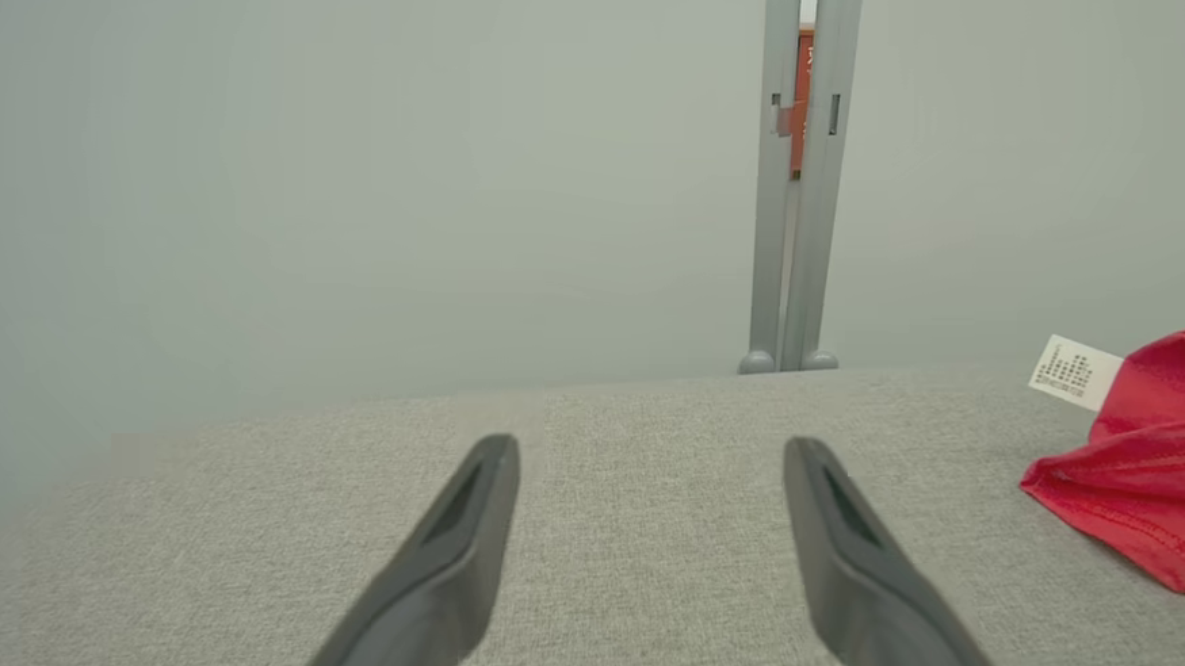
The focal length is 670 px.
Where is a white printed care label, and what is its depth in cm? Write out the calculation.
Location: (1073, 371)
Edges: (1041, 359), (1111, 385)
Size in pixels = √((1111 − 1041)² + (385 − 359)²) = 75 px
True size ≈ 3.1 cm
Depth = focal length × true size ÷ size in pixels = 670 × 3.1 ÷ 75 = 27.7 cm
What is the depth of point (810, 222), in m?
0.666
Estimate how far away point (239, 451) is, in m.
0.377
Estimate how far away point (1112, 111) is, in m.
0.618
